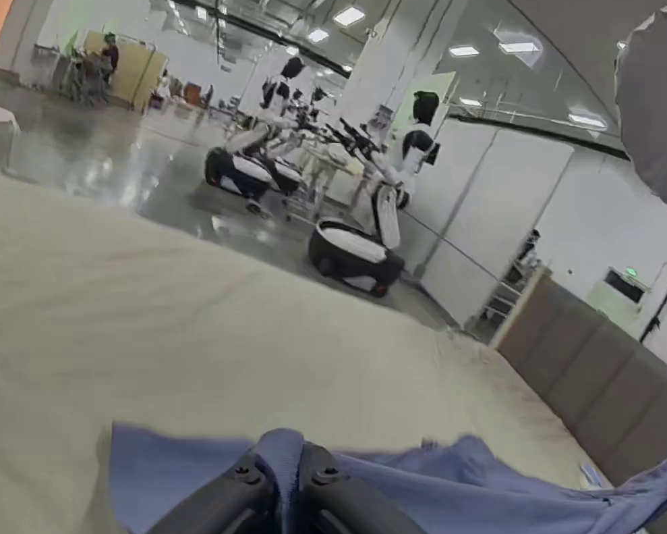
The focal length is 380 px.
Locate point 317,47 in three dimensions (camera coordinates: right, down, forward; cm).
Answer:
(-22.7, -470.4, 738.8)

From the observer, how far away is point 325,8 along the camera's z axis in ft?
23.06

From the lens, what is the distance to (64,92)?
5.25 m

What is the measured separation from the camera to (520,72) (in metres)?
7.71

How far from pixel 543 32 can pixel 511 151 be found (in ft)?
18.20

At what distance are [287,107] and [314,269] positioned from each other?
1.91 meters

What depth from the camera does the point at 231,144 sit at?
149.58 inches

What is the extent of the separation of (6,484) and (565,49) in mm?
9253

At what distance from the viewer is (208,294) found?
73.6 cm

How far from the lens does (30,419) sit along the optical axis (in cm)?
28.6

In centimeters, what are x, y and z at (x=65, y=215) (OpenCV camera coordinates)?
(-59.7, -12.5, 71.6)

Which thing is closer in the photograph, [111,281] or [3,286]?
[3,286]

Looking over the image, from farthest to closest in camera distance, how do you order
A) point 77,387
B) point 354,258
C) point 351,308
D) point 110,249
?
point 354,258 > point 351,308 > point 110,249 > point 77,387

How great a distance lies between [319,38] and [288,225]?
5679 mm

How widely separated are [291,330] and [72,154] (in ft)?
11.07

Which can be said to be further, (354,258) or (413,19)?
(413,19)

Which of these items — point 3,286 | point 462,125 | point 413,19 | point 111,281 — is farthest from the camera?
point 413,19

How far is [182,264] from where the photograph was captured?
799 mm

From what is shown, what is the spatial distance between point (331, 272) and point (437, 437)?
219.8cm

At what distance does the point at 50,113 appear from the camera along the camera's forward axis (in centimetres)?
396.9

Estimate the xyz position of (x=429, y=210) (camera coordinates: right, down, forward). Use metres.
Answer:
(1.060, -0.624, 4.134)

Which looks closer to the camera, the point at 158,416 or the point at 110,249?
the point at 158,416

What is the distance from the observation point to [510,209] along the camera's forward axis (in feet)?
9.97
